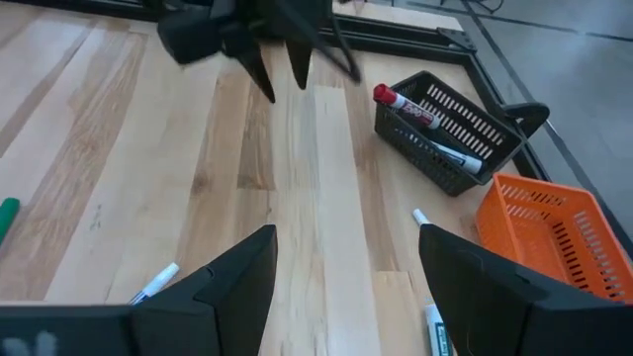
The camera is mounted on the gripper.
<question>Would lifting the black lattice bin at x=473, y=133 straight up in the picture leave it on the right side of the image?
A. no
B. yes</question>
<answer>B</answer>
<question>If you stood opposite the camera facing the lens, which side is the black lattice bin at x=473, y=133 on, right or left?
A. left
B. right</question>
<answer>A</answer>
